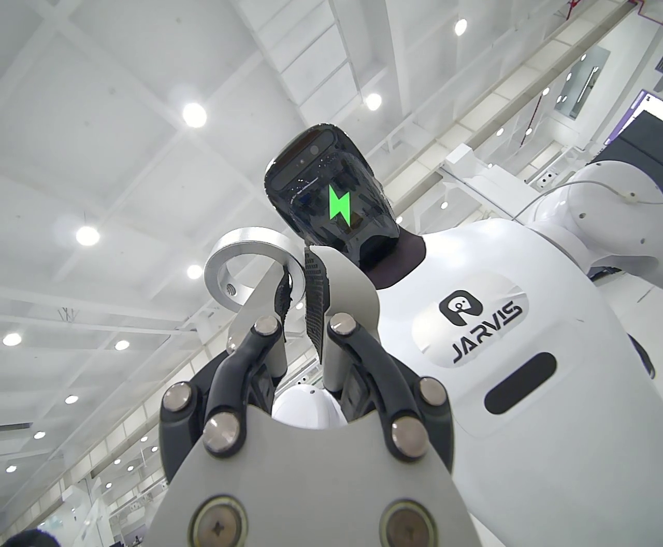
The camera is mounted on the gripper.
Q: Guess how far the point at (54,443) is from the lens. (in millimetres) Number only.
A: 5115
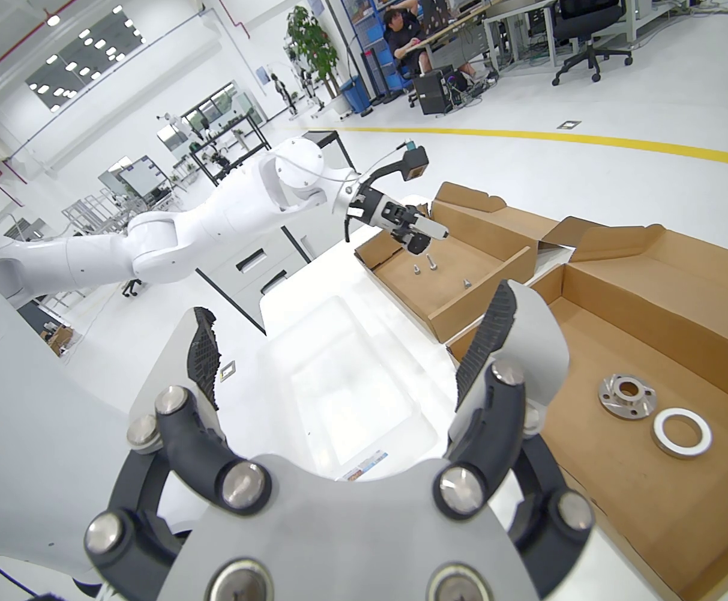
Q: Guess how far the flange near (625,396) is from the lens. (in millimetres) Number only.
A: 318
